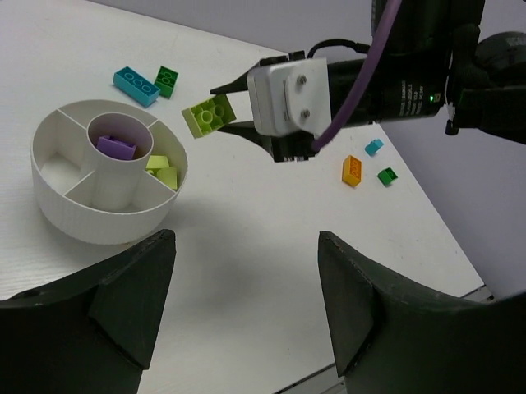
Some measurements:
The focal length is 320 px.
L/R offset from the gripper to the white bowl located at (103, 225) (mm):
left: 144
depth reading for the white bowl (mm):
311
